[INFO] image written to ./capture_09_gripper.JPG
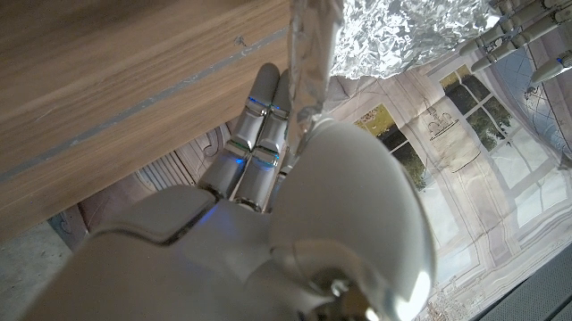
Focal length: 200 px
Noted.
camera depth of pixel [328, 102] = 57.7 centimetres.
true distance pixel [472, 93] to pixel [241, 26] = 70.9 centimetres.
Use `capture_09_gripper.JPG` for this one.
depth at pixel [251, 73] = 36.7 centimetres.
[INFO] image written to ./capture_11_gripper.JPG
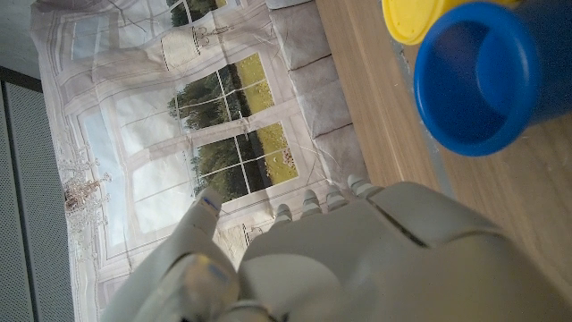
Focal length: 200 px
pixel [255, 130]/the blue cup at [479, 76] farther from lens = Pixel [255, 130].
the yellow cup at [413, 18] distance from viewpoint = 14.3 centimetres.
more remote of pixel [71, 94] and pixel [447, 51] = Pixel [71, 94].
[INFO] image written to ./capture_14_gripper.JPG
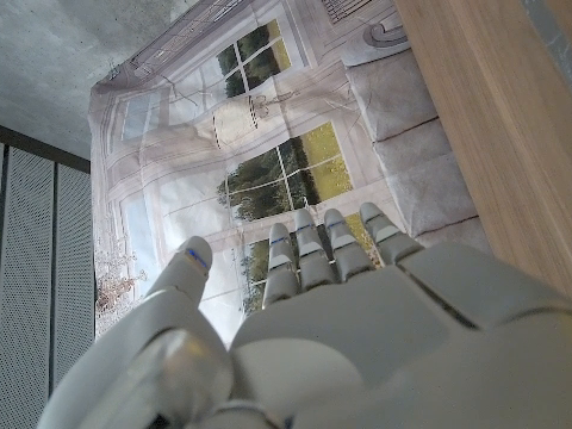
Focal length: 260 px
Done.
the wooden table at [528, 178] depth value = 29.3 centimetres.
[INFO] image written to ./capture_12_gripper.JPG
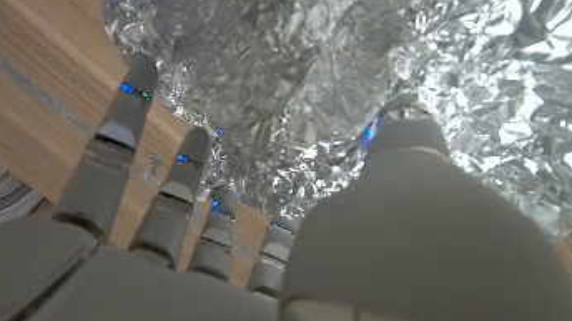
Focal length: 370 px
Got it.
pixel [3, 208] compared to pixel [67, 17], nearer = Pixel [67, 17].
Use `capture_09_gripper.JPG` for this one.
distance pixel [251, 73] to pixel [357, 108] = 33.9 centimetres.
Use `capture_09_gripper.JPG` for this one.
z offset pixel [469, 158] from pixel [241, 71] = 22.5 centimetres.
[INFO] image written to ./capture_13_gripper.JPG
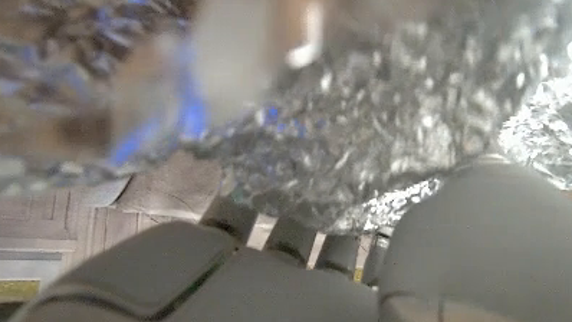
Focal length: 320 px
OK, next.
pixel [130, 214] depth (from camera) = 57.6 centimetres.
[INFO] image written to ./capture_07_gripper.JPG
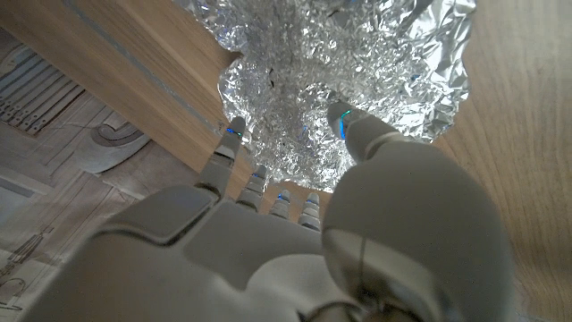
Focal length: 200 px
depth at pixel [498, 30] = 11.0 centimetres.
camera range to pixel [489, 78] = 12.8 centimetres.
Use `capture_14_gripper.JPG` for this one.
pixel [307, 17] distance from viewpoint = 65.5 centimetres.
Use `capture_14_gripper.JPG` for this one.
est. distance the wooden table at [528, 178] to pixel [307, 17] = 58.2 centimetres.
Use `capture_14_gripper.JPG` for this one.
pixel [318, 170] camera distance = 54.0 centimetres.
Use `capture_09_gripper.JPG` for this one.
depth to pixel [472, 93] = 59.9 centimetres.
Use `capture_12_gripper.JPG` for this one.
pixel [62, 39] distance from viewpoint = 22.0 centimetres.
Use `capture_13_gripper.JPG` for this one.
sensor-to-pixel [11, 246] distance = 54.1 centimetres.
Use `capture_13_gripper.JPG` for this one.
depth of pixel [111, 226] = 57.0 centimetres.
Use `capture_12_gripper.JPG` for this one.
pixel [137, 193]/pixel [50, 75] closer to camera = Pixel [50, 75].
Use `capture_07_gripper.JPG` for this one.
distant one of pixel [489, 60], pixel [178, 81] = Pixel [178, 81].
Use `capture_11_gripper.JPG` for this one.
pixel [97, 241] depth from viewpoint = 54.0 centimetres.
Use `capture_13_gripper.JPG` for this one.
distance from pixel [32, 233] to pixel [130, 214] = 12.1 centimetres.
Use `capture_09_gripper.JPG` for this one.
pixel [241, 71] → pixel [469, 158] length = 64.9 centimetres.
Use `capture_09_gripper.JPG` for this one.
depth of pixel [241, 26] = 24.0 centimetres.
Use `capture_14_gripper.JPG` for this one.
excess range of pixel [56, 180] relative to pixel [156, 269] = 71.3 centimetres.
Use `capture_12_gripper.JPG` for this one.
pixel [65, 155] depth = 34.8 centimetres.
